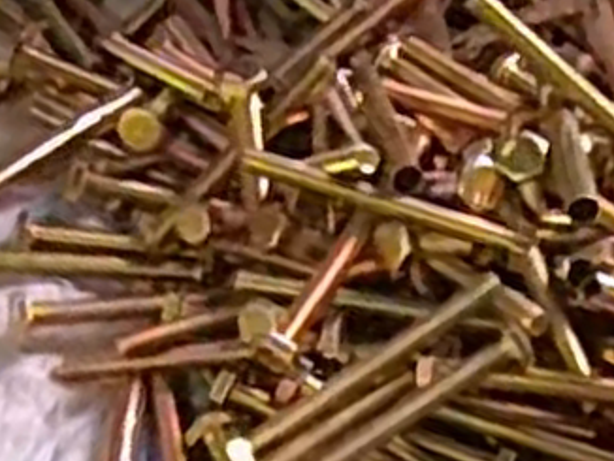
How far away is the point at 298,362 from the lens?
0.437 m

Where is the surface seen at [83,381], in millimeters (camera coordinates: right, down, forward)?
(-80, 55, 474)

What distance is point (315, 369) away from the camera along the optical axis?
0.441 metres

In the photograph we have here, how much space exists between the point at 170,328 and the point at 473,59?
0.612 ft

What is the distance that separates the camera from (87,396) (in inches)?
18.57

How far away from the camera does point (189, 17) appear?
61.7 cm

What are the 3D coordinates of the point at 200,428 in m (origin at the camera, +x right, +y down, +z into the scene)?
(-0.036, 0.067, 0.442)

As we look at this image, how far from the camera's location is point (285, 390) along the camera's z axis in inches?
17.29

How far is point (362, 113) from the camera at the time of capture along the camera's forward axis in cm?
50.1

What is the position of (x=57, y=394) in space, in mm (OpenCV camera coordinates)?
(-89, 59, 471)

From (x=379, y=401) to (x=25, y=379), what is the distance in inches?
5.18

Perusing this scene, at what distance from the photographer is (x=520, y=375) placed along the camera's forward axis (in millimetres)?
425

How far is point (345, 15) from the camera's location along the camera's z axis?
569mm

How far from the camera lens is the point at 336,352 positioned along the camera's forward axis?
0.441 m
